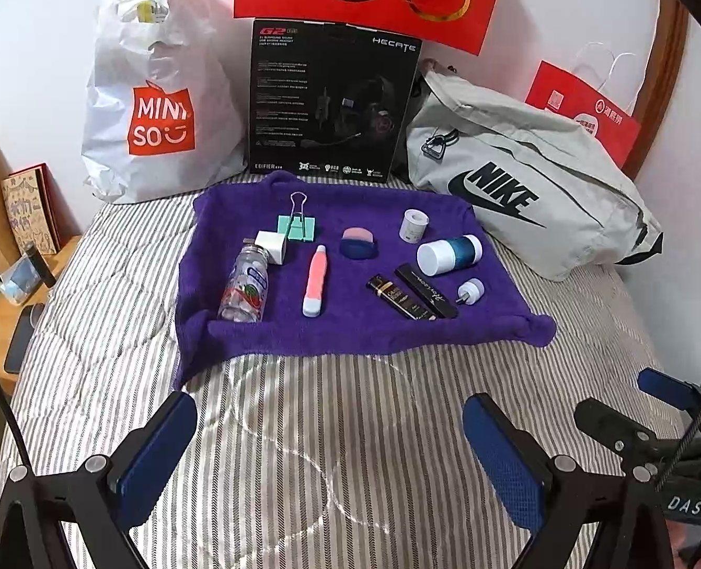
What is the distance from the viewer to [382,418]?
24.2 centimetres

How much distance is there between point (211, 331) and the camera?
23.0 centimetres

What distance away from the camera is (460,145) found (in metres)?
0.40

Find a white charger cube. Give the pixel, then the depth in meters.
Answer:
(271, 245), 0.307 meters

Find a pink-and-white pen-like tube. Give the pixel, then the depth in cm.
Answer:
(315, 282), 30.4 cm

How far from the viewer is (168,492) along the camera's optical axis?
17.0cm

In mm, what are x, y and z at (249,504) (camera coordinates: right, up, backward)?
(-69, -153, -178)

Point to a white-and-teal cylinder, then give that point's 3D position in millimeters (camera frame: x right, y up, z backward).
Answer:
[449,253], at (106, 34, -334)

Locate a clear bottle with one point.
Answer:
(245, 286)

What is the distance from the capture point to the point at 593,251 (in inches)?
13.25

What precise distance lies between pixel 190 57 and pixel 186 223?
0.666 feet

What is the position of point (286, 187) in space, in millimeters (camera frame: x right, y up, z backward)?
(-76, 119, -371)

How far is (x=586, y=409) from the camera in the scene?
12.6 centimetres

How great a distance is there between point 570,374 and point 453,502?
21.2cm

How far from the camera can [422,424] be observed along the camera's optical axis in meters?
0.24

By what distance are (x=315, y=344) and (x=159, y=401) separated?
0.14 metres

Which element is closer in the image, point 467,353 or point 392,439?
point 392,439

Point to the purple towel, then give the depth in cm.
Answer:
(335,328), 25.1 cm

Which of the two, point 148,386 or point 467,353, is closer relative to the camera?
point 148,386

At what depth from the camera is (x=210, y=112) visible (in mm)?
310

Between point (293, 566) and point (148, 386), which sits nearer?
point (293, 566)

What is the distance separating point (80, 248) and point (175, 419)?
376 millimetres
